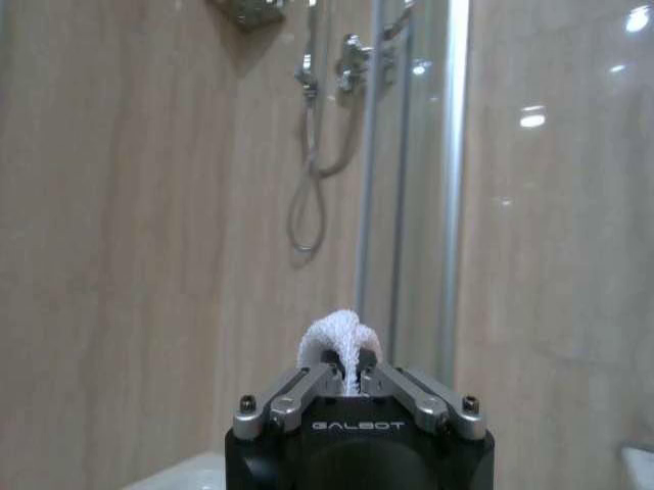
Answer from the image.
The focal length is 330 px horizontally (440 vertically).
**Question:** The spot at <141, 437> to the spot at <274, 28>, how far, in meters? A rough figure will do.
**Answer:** 1.15 m

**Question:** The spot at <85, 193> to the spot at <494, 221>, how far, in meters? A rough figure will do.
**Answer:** 1.06 m

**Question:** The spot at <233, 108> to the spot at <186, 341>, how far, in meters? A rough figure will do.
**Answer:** 0.68 m

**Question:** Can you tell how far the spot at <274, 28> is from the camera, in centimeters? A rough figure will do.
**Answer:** 124 cm

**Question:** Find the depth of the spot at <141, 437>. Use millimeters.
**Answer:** 1001 mm

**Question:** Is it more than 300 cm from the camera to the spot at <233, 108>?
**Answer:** No

